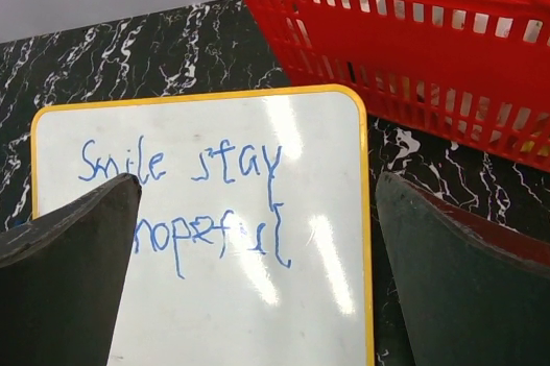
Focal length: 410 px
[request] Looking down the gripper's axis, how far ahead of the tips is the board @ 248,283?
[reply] About 0.045 metres
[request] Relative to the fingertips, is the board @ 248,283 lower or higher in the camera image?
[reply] Lower
